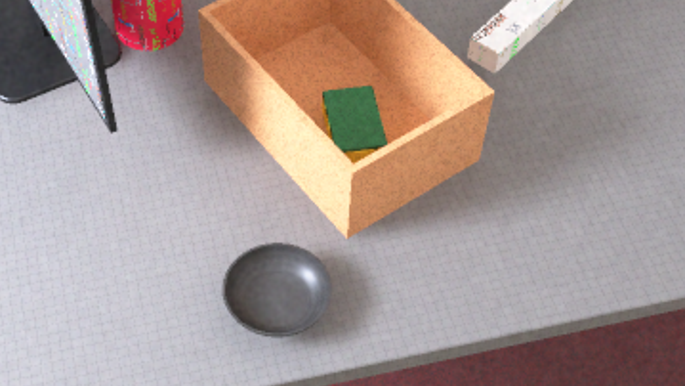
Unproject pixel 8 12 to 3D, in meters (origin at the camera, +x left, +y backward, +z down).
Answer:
(0.440, -1.452, -0.237)

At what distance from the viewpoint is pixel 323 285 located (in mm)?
1203

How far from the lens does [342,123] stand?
1.32 m

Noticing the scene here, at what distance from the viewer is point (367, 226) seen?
1275 mm

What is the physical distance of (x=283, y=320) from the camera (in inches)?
46.86

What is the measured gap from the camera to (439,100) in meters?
1.33

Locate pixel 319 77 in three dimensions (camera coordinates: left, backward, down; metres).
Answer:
(0.030, -1.411, -0.146)

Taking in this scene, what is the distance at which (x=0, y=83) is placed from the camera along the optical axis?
54.19 inches

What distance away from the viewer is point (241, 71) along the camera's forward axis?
128.9 centimetres

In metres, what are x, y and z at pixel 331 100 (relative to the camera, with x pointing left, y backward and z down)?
(0.015, -1.345, -0.112)

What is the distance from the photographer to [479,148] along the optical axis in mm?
1321

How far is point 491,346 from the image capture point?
3.964 ft
